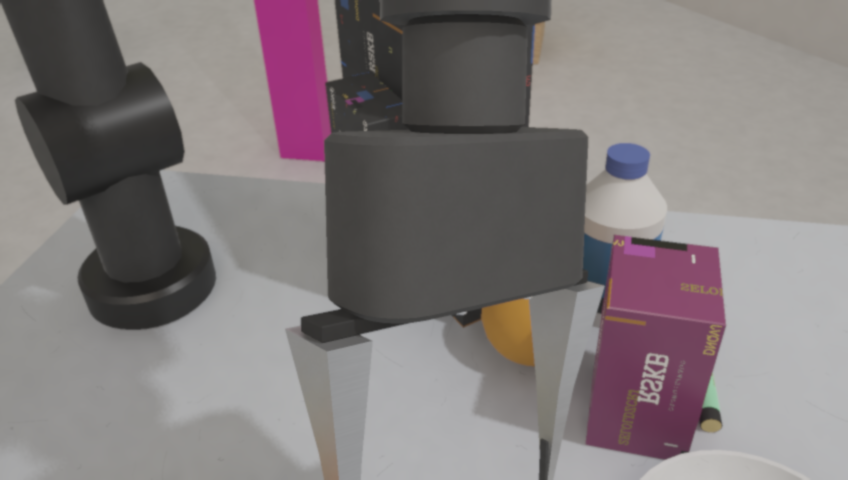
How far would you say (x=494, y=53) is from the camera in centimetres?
25.1

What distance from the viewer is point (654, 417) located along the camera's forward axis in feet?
1.49

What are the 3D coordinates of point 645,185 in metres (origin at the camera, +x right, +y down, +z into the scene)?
(0.159, -0.039, 0.520)

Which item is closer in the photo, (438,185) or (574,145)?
(438,185)

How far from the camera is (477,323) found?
585 mm

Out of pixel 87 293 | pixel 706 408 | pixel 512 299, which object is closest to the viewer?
pixel 512 299

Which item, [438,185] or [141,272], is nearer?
[438,185]

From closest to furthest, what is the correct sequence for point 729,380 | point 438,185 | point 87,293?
point 438,185
point 729,380
point 87,293

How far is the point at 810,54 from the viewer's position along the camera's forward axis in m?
3.18

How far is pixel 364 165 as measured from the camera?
0.777 ft

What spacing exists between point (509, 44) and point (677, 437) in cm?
31.0

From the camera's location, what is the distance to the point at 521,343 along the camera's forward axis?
0.51 metres

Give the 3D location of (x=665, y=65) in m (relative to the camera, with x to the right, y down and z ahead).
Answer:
(1.042, -0.753, 3.136)

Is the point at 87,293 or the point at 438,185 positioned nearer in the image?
the point at 438,185

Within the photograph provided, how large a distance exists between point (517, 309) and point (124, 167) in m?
0.30

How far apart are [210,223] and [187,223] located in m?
0.02

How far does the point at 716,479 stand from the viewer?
42.9cm

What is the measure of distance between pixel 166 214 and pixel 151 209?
0.02 metres

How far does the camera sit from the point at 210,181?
2.543ft

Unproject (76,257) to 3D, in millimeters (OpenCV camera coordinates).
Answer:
(-322, 16, 673)

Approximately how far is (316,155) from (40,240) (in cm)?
90.9

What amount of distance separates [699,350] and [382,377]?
0.23 meters

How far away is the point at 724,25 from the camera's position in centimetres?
349.3
